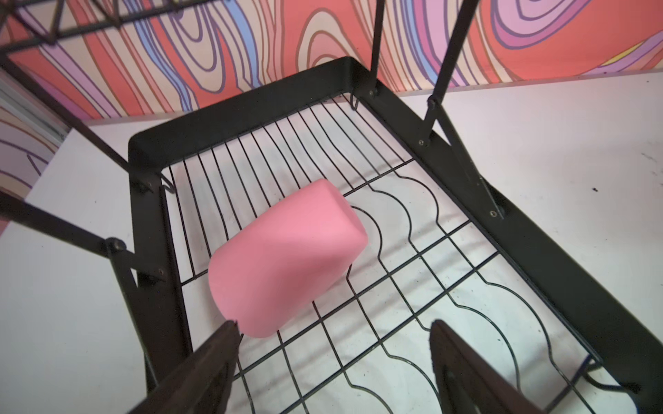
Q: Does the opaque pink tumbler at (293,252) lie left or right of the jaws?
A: The opaque pink tumbler at (293,252)? left.
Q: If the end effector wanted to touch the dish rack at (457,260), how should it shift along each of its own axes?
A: The gripper should go 0.117 metres right, 0.054 metres down and 0.109 metres forward.
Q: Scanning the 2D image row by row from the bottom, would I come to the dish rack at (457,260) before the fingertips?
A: No.
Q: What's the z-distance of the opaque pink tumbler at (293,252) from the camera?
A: 0.155 metres or so.
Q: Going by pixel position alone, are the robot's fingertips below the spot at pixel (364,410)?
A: No.
